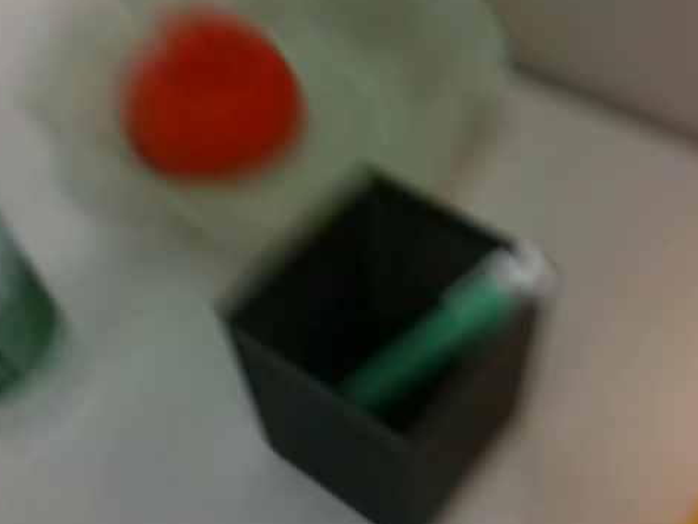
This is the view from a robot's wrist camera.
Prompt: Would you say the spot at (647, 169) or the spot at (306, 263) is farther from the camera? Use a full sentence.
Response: Of the pair the spot at (647, 169) and the spot at (306, 263), the one farther out is the spot at (647, 169).

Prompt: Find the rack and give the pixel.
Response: I can't spot any rack.

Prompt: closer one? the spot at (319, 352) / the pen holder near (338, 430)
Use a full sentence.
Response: Between the spot at (319, 352) and the pen holder near (338, 430), the one more in the foreground is the pen holder near (338, 430).

